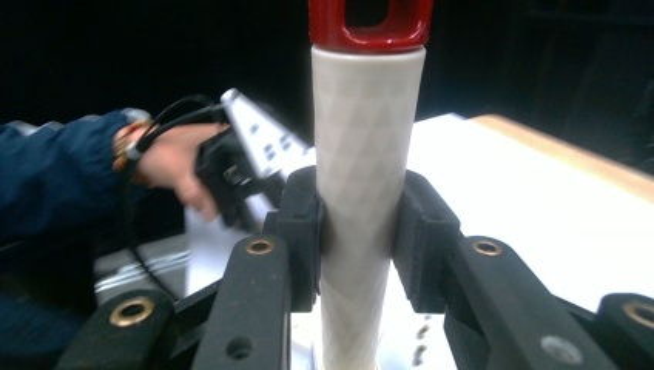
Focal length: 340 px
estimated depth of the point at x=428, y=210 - 79 millimetres
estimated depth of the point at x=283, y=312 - 54 millimetres
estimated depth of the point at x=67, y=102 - 809 millimetres
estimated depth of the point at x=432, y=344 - 258 millimetres
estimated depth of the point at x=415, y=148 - 532 millimetres
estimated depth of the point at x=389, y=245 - 95 millimetres
